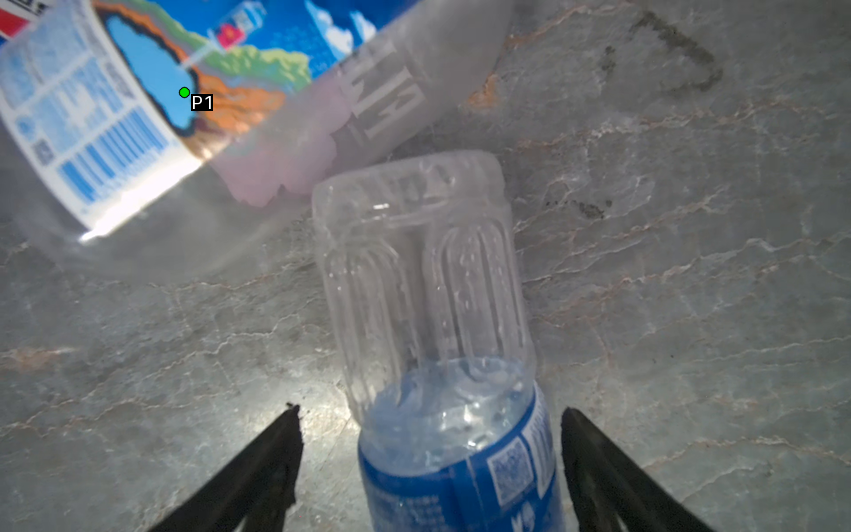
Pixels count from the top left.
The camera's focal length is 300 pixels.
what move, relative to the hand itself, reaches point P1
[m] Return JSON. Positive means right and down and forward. {"right_m": -0.051, "down_m": -0.088, "forward_m": 0.010}
